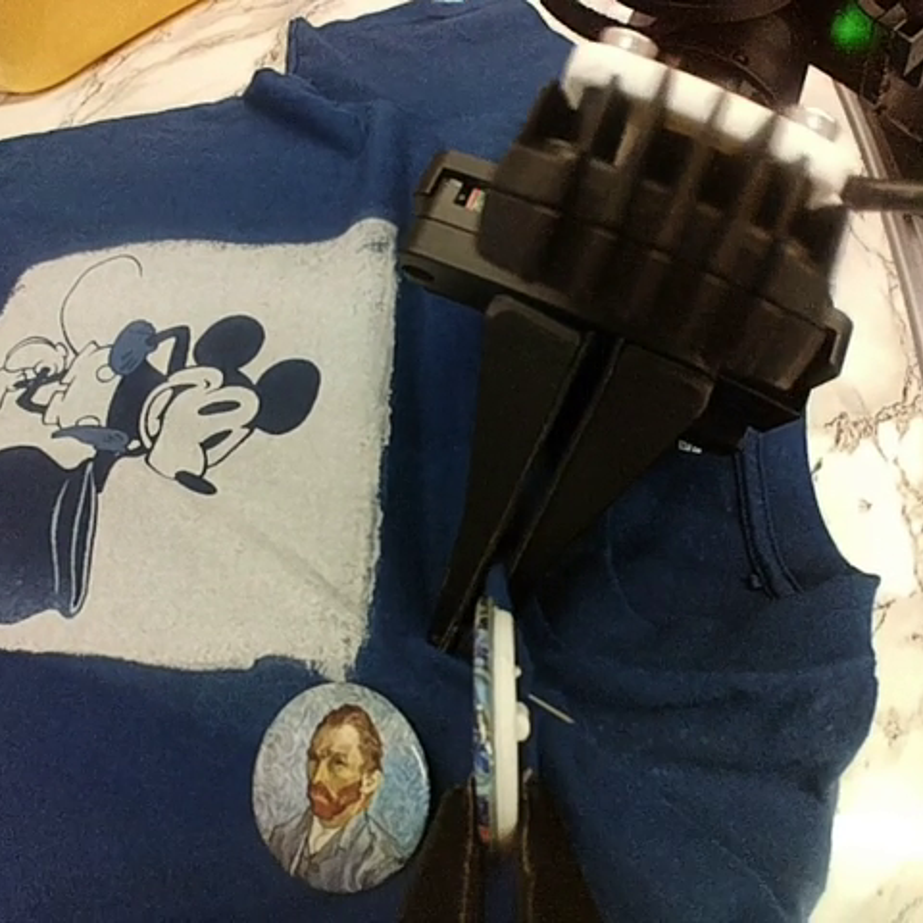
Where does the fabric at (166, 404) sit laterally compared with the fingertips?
From here, 11.1 cm to the left.

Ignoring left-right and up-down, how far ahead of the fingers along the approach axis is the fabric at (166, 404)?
About 12.8 cm.

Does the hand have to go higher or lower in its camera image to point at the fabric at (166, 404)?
Head up to aim at the fabric at (166, 404).

